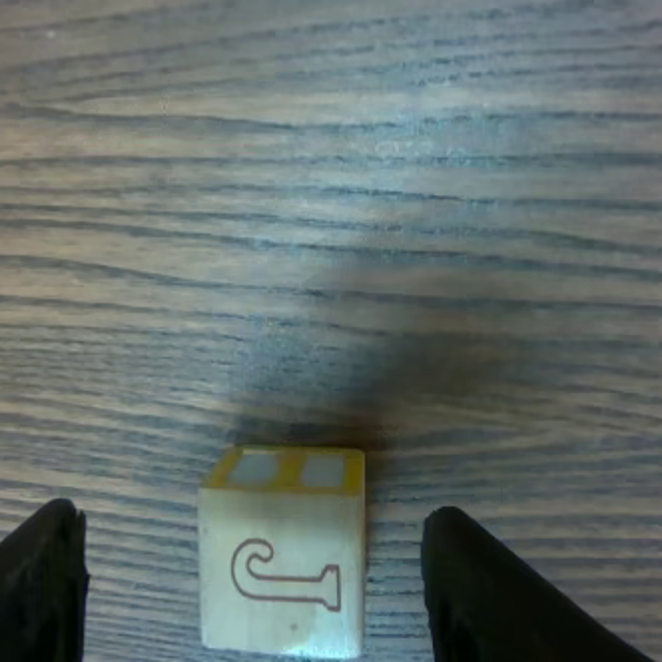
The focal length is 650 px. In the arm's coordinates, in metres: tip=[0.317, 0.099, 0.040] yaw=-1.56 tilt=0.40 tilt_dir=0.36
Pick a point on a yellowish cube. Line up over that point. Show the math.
Yellowish cube: at (282, 493)
Where the gripper would land: (283, 493)
Gap right in the picture ≈ 0.000 m
Gap up in the picture ≈ -0.001 m
Picture right, in the arm's axes = (cos(yaw), sin(yaw)) = (cos(-1.56), sin(-1.56)) = (0.011, -1.000)
Picture up, in the arm's axes = (-sin(yaw), cos(yaw)) = (1.000, 0.011)
Move = gap right × picture right + gap up × picture up = 0.000 × (0.011, -1.000) + (-0.001) × (1.000, 0.011) = (-0.001, 0.000) m
Goal = tip + move = (0.317, 0.099) + (-0.001, 0.000) = (0.316, 0.099) m
Distance to move = √((-0.001)² + 0.000²) = 0.001 m
Lined up to begin with (within 0.02 m)? 0.001 < 0.02, so yes
